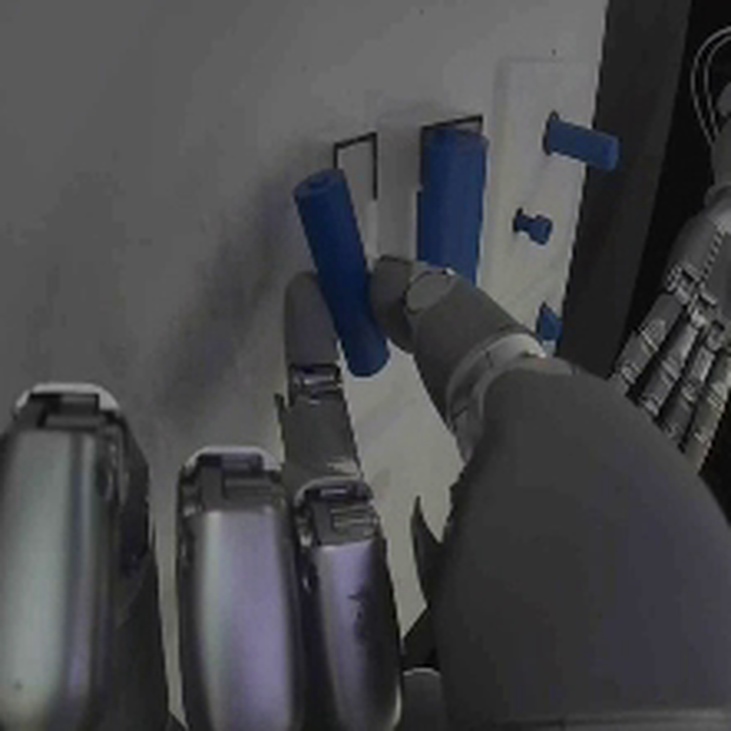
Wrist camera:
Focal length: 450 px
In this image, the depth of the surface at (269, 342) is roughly 16.0 cm.
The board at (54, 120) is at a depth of 8.8 cm.
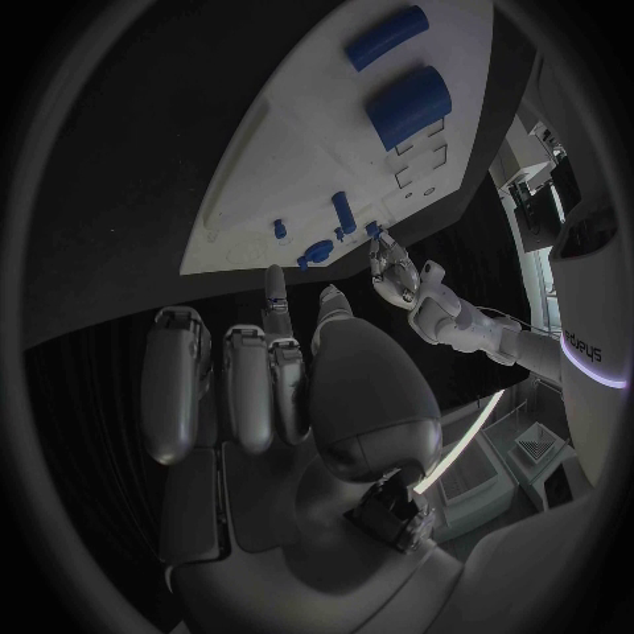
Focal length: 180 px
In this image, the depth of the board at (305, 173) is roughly 13.6 cm.
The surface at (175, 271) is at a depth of 20.5 cm.
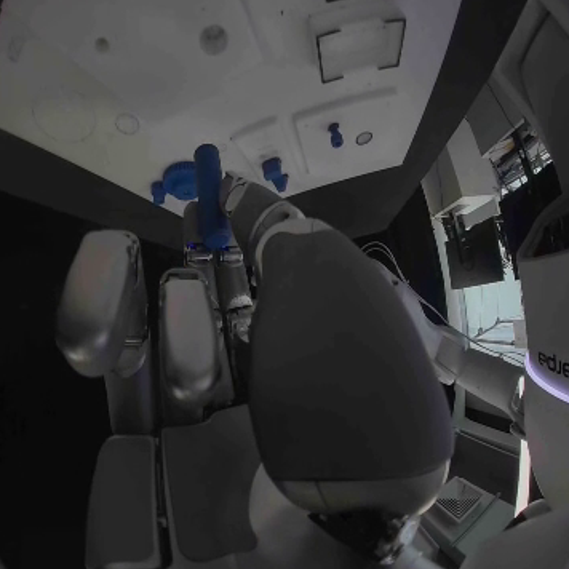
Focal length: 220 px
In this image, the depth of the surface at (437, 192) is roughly 139.7 cm.
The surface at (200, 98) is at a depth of 14.1 cm.
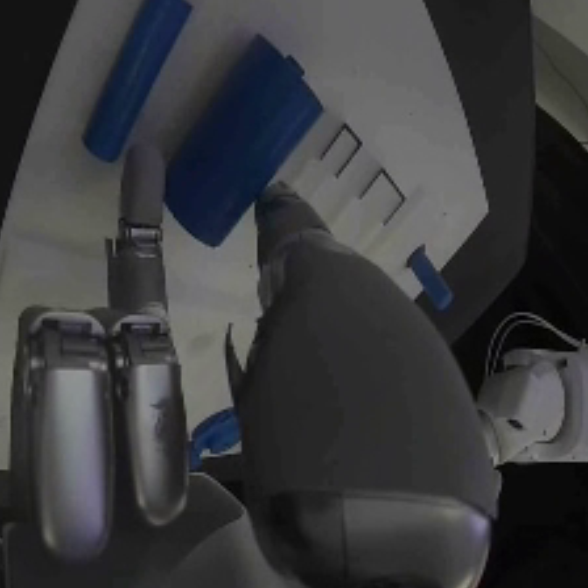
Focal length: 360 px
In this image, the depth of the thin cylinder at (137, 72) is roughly 9.0 cm.
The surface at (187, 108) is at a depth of 12.2 cm.
